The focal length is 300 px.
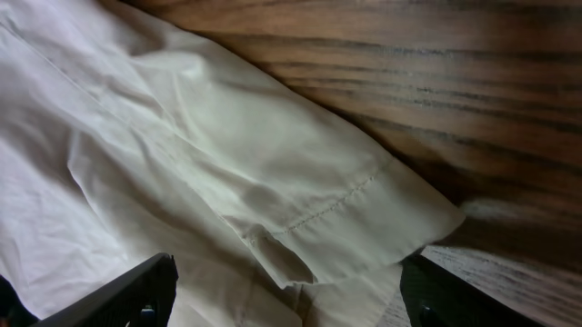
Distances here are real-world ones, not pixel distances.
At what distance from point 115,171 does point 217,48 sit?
0.326 feet

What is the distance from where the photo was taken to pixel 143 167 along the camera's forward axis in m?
0.159

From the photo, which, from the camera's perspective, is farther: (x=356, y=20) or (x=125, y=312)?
(x=356, y=20)

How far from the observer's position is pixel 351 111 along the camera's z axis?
10.1cm

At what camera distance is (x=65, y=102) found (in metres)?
0.173

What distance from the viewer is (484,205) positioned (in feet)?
0.295

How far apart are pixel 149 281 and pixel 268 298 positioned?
7.7 centimetres

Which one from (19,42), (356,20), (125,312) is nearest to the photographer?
(125,312)

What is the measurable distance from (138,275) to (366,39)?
92 millimetres

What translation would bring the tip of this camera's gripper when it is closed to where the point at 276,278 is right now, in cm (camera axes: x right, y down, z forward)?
(-0.5, 1.4, 3.0)

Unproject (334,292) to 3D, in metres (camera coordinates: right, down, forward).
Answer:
(0.021, 0.060, 0.136)

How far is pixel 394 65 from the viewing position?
0.291 feet

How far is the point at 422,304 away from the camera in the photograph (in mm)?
82

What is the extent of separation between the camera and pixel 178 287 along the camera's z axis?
13.2 cm

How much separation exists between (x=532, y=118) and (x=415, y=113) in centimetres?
2.9

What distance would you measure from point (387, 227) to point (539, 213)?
42 mm

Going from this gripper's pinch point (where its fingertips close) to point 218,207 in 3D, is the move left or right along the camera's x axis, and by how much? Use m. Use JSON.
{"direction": "left", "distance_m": 0.032}

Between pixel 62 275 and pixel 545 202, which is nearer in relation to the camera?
pixel 545 202

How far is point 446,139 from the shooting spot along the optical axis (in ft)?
0.291

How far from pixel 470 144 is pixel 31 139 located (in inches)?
9.59

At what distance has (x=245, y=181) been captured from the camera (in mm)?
123

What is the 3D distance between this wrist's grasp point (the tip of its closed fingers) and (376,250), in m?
0.032

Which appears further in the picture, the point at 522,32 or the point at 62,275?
the point at 62,275

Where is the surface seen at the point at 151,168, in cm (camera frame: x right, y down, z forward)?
(-7.3, 0.3, 15.8)

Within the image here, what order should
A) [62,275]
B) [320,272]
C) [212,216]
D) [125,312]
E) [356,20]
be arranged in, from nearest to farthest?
[125,312] < [356,20] < [320,272] < [212,216] < [62,275]

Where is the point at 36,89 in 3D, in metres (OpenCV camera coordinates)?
(-0.156, -0.045, 0.181)

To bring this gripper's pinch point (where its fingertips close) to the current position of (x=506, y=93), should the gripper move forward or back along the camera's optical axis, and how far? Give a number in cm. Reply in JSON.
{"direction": "back", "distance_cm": 1.8}
